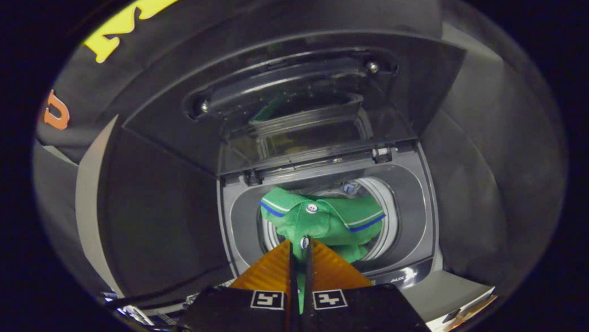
What's nearer the camera in this picture, the spot at pixel (180, 227) or the spot at pixel (196, 220)? Format: JSON
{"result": "spot at pixel (180, 227)"}
Which one is closer to the lens, the spot at pixel (234, 299) or the spot at pixel (226, 193), in this image? Format: JSON
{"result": "spot at pixel (234, 299)"}
What distance is the spot at pixel (175, 216) from the camera at in cm? Format: JSON
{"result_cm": 23.6}
Give an estimate of the distance between the spot at pixel (226, 193) and the spot at pixel (180, 227). (Unit: cm) Format: JSON
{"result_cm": 11.1}
Say how far the spot at pixel (175, 216) is from the spot at pixel (196, 220). (Unit: cm) Format: JSON
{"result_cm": 4.6}
